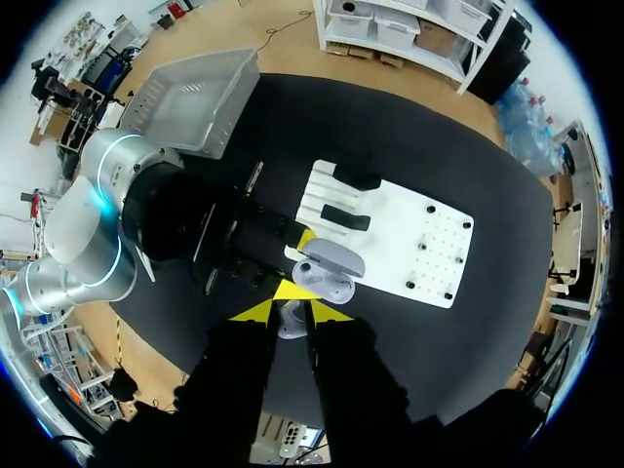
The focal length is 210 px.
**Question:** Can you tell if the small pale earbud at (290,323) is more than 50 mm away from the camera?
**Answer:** yep

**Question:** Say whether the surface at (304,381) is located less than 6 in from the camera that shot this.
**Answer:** nope

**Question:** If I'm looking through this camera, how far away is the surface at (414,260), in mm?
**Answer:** 275 mm from the camera.

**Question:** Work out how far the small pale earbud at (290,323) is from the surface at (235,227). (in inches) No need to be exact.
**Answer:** I'd say 4 in.

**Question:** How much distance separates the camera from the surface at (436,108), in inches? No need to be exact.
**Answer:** About 40 in.

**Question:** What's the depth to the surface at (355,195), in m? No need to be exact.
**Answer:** Roughly 0.30 m.

